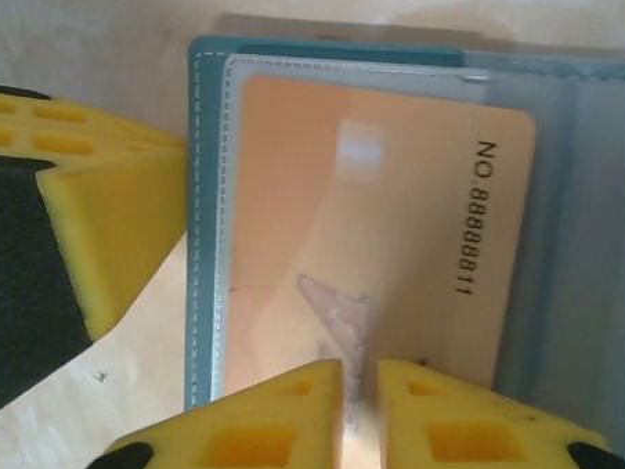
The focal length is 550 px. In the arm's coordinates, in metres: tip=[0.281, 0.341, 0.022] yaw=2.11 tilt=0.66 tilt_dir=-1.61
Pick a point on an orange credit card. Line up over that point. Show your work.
Orange credit card: at (358, 244)
Spot straight below the gripper: (371, 378)
Error right in the picture ≈ -0.002 m
Error up in the picture ≈ 0.023 m
Picture right, in the arm's axes = (cos(yaw), sin(yaw)) = (cos(2.11), sin(2.11)) = (-0.513, 0.858)
Picture up, in the arm's axes = (-sin(yaw), cos(yaw)) = (-0.858, -0.513)
Move = error right × picture right + error up × picture up = -0.002 × (-0.513, 0.858) + 0.023 × (-0.858, -0.513) = (-0.019, -0.014) m
Goal = tip + move = (0.281, 0.341) + (-0.019, -0.014) = (0.262, 0.327) m
Distance to move = √((-0.019)² + (-0.014)²) = 0.024 m
Lined up already (within 0.02 m)? 0.024 ≥ 0.02, so no
